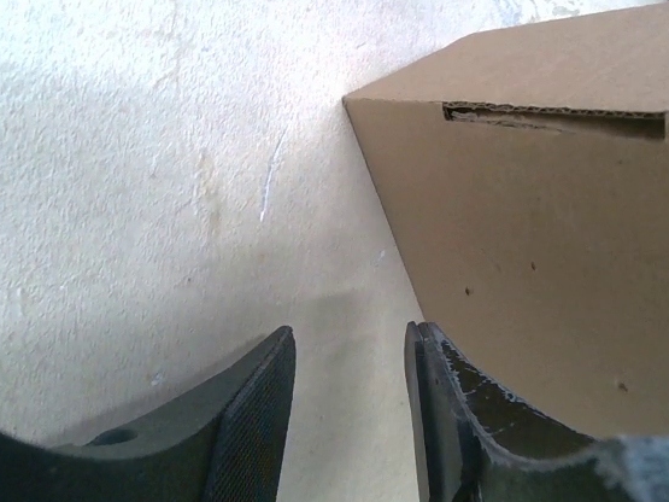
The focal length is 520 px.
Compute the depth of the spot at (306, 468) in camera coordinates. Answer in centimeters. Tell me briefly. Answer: Its depth is about 17.8 centimeters.
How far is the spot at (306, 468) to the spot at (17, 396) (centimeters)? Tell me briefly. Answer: My estimate is 9.4 centimeters.
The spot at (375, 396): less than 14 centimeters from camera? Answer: No.
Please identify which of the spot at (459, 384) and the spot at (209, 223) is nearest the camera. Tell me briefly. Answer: The spot at (459, 384) is closer.
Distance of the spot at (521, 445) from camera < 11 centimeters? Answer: Yes.
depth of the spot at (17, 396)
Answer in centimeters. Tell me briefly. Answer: About 12.0 centimeters from the camera.
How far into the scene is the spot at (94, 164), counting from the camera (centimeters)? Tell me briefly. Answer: 12.7 centimeters from the camera.
